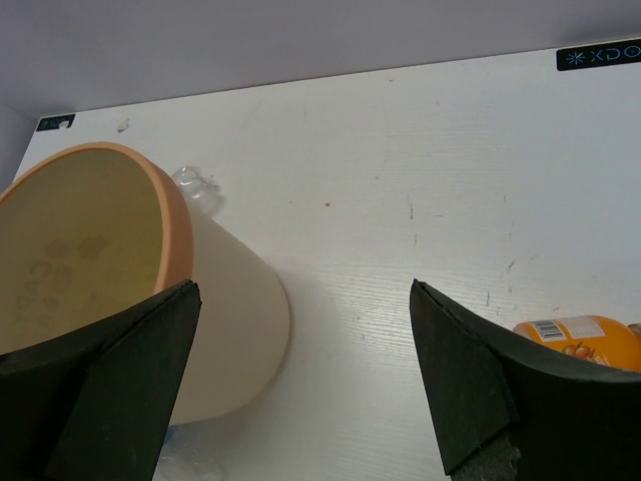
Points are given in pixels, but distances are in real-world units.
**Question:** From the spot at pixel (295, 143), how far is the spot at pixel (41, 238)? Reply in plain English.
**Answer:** approx 0.340 m

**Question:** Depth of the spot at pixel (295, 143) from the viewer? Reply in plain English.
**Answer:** 0.578 m, roughly.

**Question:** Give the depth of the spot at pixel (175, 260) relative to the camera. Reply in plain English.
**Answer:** Roughly 0.262 m from the viewpoint.

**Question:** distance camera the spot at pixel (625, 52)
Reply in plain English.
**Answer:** The camera is 0.455 m from the spot at pixel (625, 52).

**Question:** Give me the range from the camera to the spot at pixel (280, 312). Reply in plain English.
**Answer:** Roughly 0.446 m from the viewpoint.

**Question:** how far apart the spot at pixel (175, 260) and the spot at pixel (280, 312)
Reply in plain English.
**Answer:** 0.202 m

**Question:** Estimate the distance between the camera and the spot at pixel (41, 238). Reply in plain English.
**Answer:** Estimated at 0.390 m.

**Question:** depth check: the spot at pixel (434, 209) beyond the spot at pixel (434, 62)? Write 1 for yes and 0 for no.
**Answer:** 0

